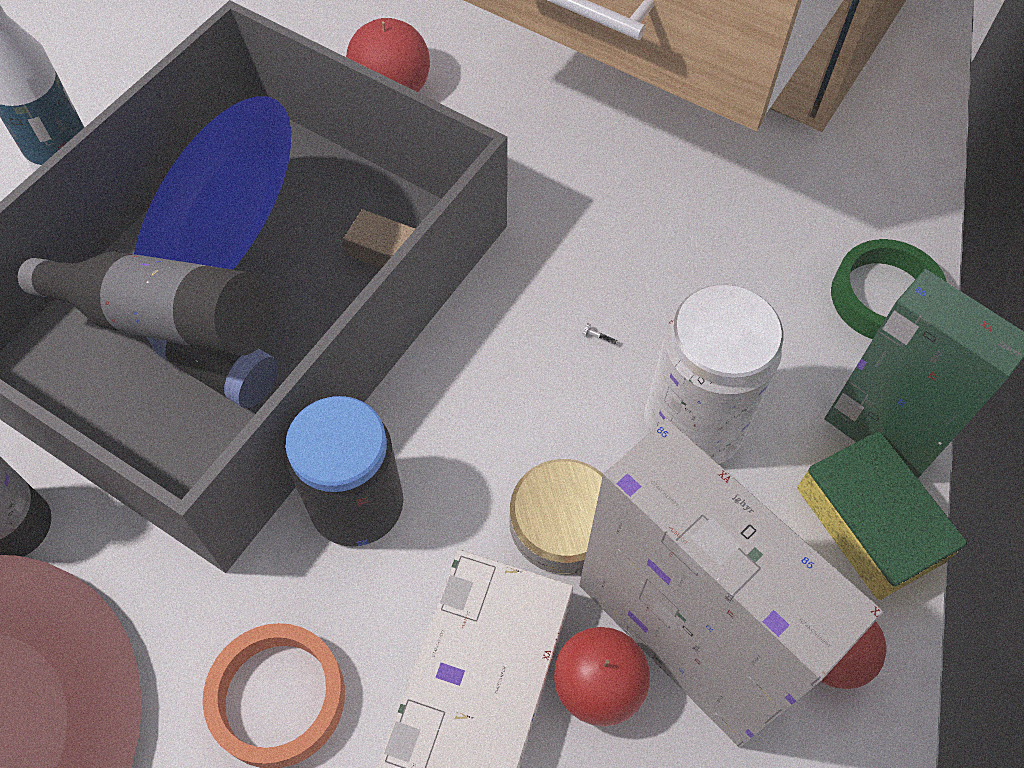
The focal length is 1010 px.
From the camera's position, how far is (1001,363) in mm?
665

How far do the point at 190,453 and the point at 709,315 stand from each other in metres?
0.430

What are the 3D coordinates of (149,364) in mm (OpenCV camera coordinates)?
(-311, -17, 862)

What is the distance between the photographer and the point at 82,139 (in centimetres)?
83.0

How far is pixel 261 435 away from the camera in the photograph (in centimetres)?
71.4

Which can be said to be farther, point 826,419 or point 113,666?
point 826,419

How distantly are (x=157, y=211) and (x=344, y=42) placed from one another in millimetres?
295

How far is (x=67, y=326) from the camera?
0.880 meters

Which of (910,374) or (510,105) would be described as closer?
(910,374)

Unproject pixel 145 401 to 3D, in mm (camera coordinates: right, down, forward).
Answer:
(-308, 15, 844)

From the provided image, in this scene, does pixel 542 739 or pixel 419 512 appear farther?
pixel 419 512

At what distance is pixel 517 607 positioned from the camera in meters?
0.726

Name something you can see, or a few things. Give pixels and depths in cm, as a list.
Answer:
- box [716, 584]: 56.0 cm
- bottle [161, 299]: 71.4 cm

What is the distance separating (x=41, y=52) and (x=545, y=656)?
0.647 m

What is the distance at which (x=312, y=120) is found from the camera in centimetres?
97.5

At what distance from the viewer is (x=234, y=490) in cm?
71.9

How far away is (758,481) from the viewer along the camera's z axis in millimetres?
817

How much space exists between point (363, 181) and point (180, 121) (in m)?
0.173
